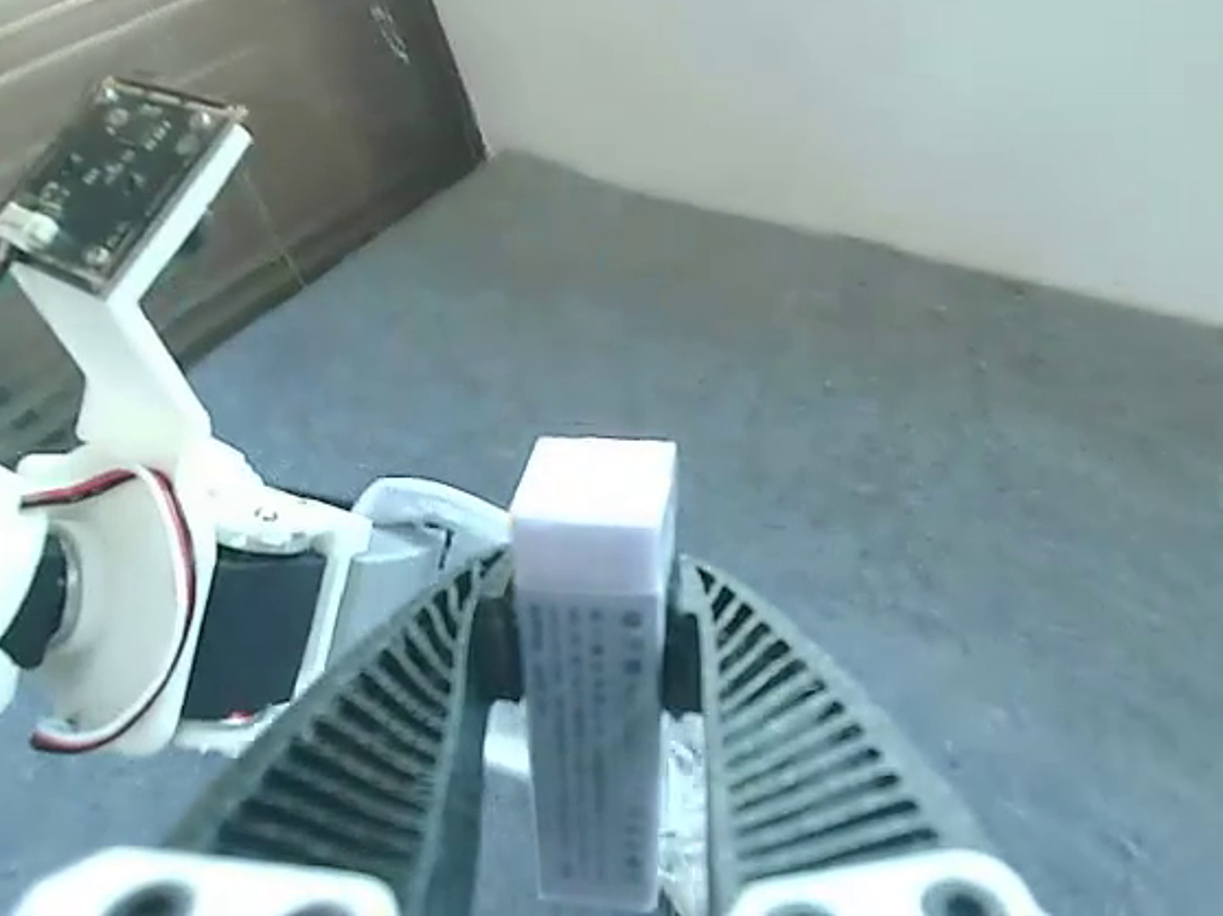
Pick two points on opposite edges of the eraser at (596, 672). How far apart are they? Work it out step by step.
Physical size ≈ 1.7 cm
Opposite edges: (523, 670), (663, 675)
Size in the image = √((663 - 523)² + (675 - 670)²) = 140 px
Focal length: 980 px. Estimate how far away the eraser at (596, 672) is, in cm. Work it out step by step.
Distance from the camera = focal length · physical size / size in the image = 980 · 1.7 / 140 = 11.9 cm
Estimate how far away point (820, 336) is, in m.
0.569
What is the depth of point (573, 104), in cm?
72.9
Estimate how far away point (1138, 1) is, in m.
0.433
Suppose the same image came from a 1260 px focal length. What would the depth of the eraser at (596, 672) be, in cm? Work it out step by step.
Distance from the camera = focal length · physical size / size in the image = 1260 · 1.7 / 140 = 15.3 cm
